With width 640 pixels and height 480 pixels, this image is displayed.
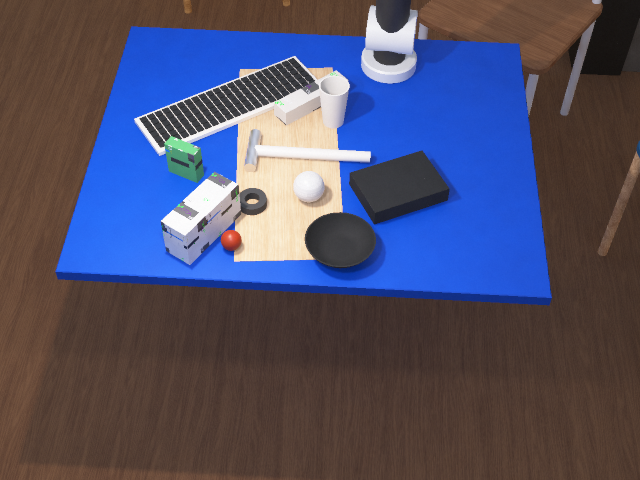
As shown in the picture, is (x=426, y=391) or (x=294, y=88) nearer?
(x=294, y=88)

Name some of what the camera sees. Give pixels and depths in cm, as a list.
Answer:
- cup [333,100]: 202.8 cm

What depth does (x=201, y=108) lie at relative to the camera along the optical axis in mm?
2119

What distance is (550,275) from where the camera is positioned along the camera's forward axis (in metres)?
2.71

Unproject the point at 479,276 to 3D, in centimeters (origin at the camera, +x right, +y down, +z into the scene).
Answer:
(32.1, 7.3, 183.5)

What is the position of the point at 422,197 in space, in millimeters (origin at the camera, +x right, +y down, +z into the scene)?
(216, -89, 1919)

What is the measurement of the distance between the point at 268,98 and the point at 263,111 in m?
0.04

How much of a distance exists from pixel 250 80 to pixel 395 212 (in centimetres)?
53.4

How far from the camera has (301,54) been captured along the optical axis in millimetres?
2277

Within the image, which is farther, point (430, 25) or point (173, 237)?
point (430, 25)

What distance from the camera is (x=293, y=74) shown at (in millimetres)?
2200

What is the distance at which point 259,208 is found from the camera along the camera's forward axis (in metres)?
1.92

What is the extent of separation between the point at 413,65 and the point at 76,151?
132.3cm

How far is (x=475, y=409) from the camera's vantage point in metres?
2.42

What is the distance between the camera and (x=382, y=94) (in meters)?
2.18

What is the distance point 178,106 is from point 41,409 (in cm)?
90.5

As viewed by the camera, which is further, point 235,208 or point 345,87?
point 345,87

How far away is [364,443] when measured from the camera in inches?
92.57
